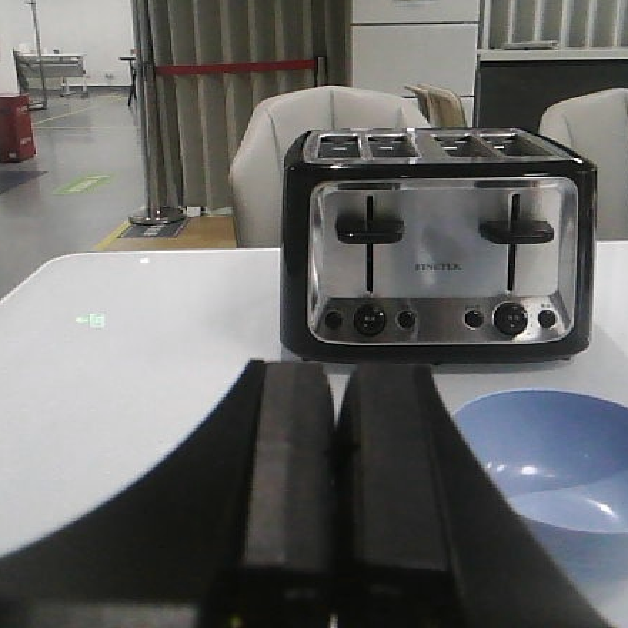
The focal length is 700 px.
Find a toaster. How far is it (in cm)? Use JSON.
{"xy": [438, 243], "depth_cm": 56.0}
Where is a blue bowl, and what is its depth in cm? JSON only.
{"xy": [603, 484], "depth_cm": 41.7}
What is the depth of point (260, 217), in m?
1.36
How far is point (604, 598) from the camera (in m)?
0.35
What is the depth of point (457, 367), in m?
0.59
